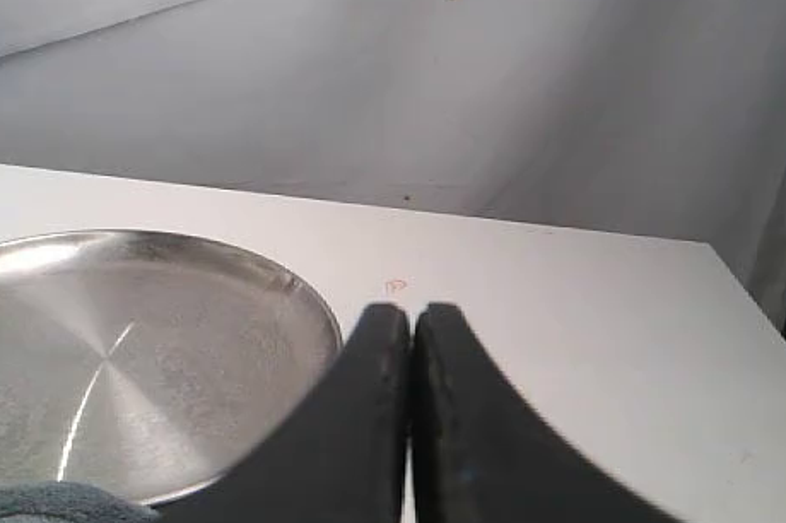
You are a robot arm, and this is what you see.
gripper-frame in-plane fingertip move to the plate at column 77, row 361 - Left: 17.6 centimeters / down: 18.8 centimeters.
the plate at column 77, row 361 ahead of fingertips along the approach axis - 30.5 centimeters.
